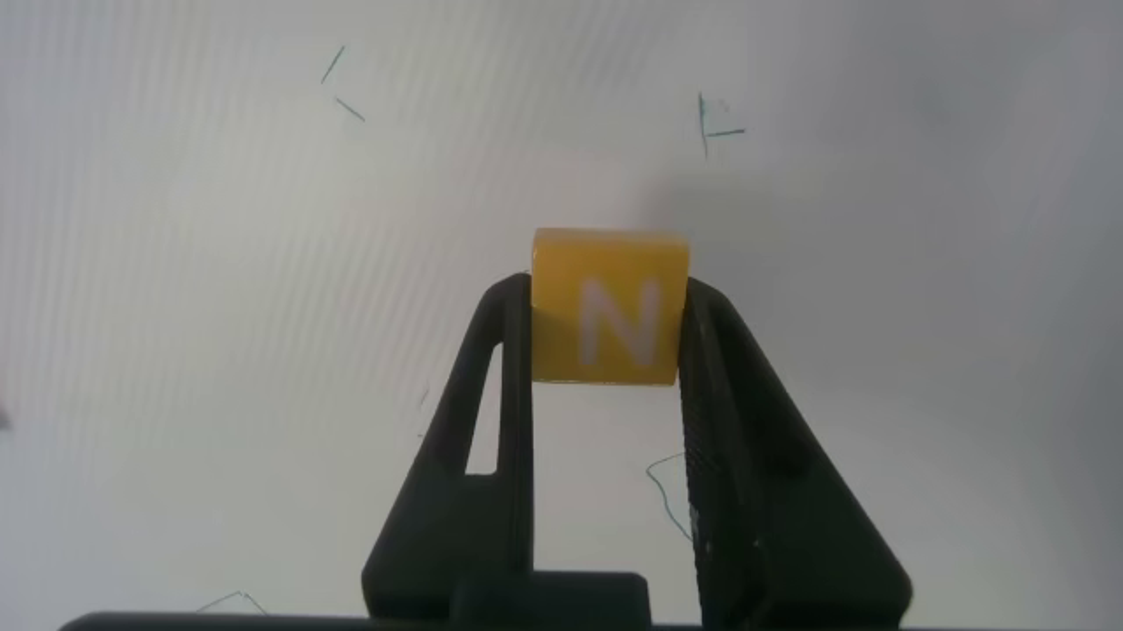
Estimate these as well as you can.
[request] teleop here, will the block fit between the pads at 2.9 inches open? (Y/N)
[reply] Y.
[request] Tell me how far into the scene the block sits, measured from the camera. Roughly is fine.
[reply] 5 inches.
